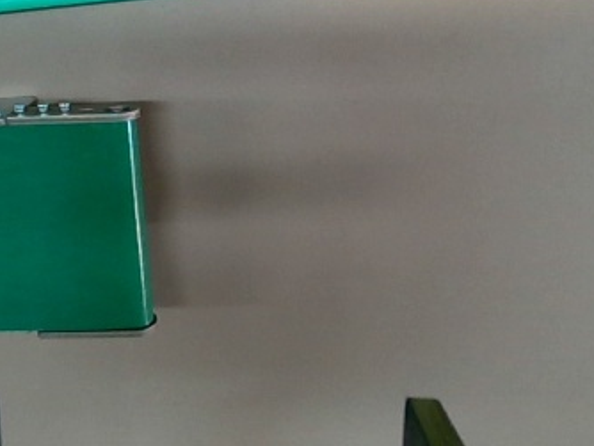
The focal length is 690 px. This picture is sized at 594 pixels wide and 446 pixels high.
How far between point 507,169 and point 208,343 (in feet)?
0.893

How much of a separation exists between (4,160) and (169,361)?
0.229 metres

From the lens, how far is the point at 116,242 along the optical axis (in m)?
0.456

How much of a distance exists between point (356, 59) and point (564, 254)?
22.8 cm

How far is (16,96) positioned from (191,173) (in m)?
0.137

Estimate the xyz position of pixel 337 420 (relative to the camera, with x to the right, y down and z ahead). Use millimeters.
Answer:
(33, 168, 608)

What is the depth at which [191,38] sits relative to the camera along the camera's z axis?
1.539 feet

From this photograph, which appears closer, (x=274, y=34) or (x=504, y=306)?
(x=274, y=34)

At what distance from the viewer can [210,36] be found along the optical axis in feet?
1.539

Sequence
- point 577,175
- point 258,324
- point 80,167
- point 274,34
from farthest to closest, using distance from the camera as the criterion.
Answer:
1. point 258,324
2. point 577,175
3. point 274,34
4. point 80,167

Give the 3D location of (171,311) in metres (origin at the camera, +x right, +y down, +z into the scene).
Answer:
(-0.102, 0.071, 0.557)

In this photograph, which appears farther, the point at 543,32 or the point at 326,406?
the point at 326,406

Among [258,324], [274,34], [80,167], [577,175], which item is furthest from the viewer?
[258,324]

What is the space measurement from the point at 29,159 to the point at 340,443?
1.195 feet

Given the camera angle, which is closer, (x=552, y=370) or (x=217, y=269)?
(x=217, y=269)

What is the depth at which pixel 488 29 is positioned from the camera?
47.7cm

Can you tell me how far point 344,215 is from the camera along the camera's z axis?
1.737 feet

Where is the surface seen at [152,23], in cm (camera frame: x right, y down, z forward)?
(-10.1, -13.8, 46.4)

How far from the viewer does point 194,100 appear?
0.487 metres

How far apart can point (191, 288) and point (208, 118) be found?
0.141 m

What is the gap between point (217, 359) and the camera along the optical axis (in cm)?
57.7

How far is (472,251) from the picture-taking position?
21.54 inches

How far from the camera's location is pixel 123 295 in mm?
472
